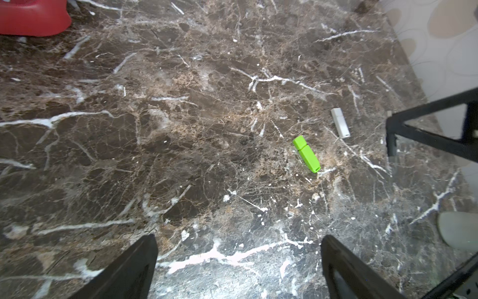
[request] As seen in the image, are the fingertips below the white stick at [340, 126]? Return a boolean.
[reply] true
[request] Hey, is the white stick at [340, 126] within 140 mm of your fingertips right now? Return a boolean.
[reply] false
